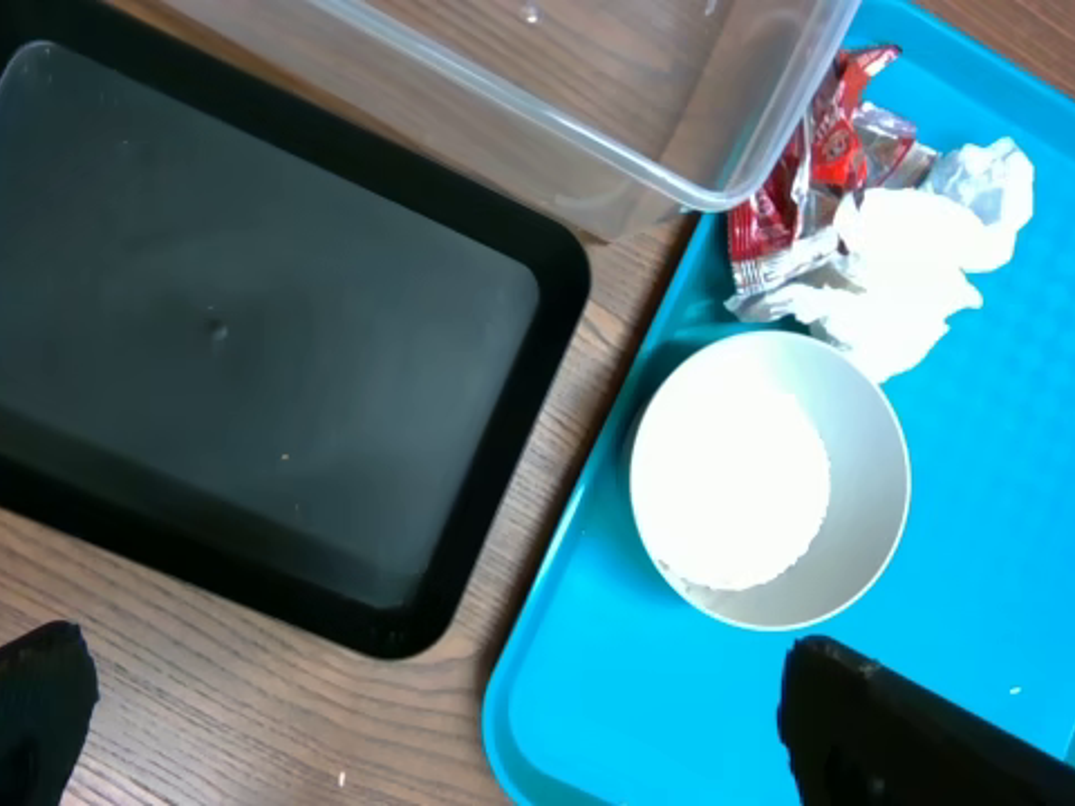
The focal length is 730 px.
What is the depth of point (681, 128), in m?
0.336
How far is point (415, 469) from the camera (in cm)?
31.9
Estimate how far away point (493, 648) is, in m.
0.325
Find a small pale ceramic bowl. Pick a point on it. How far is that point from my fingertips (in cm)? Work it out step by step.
Where the fingertips would meet: at (432, 663), depth ≈ 9.5 cm
Small pale ceramic bowl: at (762, 368), depth ≈ 32.3 cm
Ahead = object depth − fingertip depth = 32.3 − 9.5 = 22.8 cm
Right of the fingertips ≈ 14.4 cm
Down from the fingertips ≈ -5.1 cm
Distance = √(ahead² + right² + down²) = √(22.8² + 14.4² + (-5.1)²) = 27.4 cm
